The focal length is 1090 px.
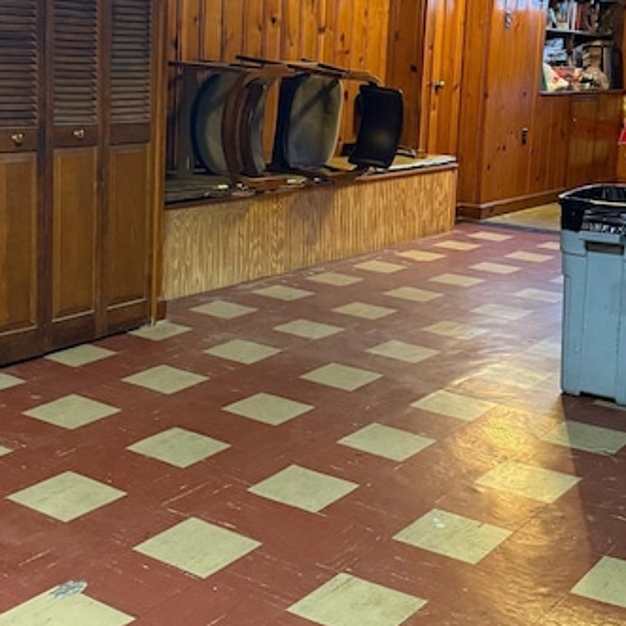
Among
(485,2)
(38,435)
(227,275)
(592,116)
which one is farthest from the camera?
(592,116)

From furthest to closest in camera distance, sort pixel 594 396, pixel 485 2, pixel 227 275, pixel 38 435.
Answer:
pixel 485 2 > pixel 227 275 > pixel 594 396 > pixel 38 435

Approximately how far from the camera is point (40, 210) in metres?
4.59

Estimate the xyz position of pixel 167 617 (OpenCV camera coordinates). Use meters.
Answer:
(-0.35, 0.73, 2.67)

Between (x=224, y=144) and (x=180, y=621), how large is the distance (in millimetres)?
3836

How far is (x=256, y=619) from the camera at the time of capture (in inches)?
106

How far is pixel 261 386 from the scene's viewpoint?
449cm

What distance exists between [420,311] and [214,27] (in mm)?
2378

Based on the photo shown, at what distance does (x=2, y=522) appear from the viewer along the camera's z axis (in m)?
3.13

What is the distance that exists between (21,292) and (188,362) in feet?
2.56

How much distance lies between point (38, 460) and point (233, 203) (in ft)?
9.13

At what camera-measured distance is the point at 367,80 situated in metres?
6.90

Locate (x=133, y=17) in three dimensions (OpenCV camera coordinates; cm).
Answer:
(-83, -136, 488)

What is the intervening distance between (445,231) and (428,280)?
1812 millimetres

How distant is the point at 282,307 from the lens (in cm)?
589

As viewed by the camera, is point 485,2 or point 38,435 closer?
point 38,435

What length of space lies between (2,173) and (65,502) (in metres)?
1.67

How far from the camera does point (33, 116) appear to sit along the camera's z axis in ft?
14.7

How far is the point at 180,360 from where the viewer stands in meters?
4.80

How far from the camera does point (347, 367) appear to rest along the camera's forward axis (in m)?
4.82

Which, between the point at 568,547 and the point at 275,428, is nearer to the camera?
the point at 568,547

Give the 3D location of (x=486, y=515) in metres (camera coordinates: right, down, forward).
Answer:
(0.52, 0.60, 3.37)

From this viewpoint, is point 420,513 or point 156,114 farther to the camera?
point 156,114
